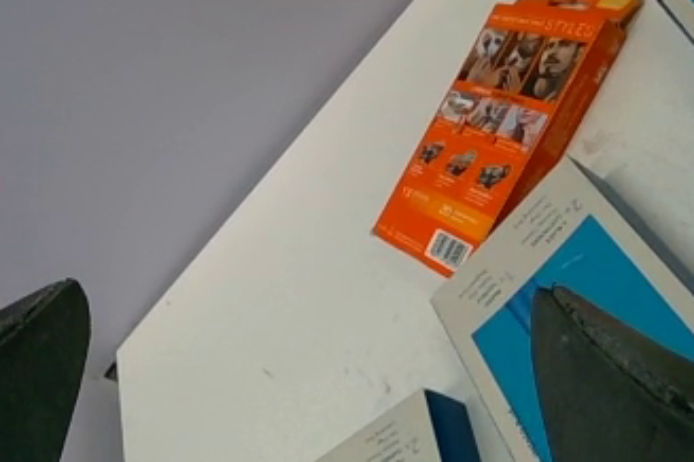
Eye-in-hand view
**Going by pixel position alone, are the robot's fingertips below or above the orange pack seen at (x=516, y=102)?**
The robot's fingertips appear below the orange pack seen at (x=516, y=102) in the image.

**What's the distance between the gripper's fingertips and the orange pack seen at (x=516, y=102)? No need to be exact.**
The fingertips are 370 mm from the orange pack seen at (x=516, y=102).

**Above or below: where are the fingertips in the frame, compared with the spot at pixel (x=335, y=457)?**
The fingertips appear above the spot at pixel (x=335, y=457) in the frame.

